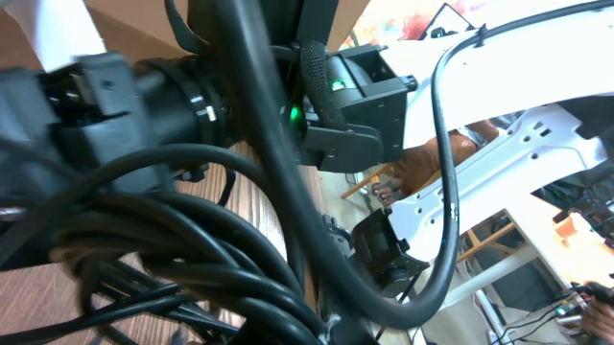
The 3D distance between the spot at pixel 507,201 and the spot at pixel 481,305 comes to 2.28 meters.
The distance from the camera to the spot at pixel 481,305 is 2.15 meters.
The spot at pixel 478,302 sits 2.17 meters from the camera.
